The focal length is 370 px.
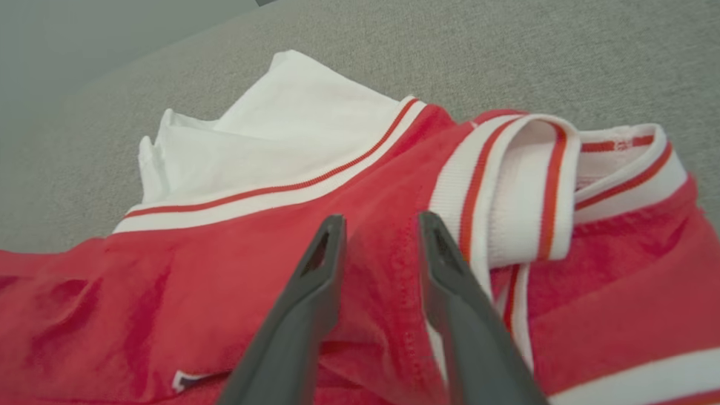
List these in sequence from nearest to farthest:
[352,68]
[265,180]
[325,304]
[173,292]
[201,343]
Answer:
[325,304]
[201,343]
[173,292]
[265,180]
[352,68]

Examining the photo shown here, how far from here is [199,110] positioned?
0.833ft

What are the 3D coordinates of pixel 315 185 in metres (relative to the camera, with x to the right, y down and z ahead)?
(-0.018, -0.007, 0.150)

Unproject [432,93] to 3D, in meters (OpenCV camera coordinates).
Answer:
(0.037, -0.056, 0.184)

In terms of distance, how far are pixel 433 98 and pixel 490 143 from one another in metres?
0.09

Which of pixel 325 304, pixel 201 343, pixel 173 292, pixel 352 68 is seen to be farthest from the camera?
pixel 352 68

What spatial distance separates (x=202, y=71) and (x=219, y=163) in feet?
0.51

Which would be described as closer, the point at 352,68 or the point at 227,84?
the point at 352,68

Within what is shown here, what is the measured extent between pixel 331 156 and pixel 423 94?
0.06 metres

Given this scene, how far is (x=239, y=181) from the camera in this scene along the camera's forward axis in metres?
0.17

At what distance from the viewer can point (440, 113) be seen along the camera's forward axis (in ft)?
0.50

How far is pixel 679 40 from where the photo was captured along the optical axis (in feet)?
0.49

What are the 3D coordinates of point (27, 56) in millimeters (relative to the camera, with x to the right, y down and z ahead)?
(-615, -269, 655)

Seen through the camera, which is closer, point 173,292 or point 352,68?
point 173,292

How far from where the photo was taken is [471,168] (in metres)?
0.10

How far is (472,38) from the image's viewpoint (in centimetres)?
19.5

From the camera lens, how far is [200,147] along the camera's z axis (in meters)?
0.18

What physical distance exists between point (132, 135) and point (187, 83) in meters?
0.06

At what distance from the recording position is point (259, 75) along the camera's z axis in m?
0.25

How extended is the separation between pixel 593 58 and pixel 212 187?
0.603ft

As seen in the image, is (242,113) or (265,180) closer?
(265,180)

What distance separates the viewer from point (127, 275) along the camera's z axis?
0.15 m

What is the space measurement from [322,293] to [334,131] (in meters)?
0.11
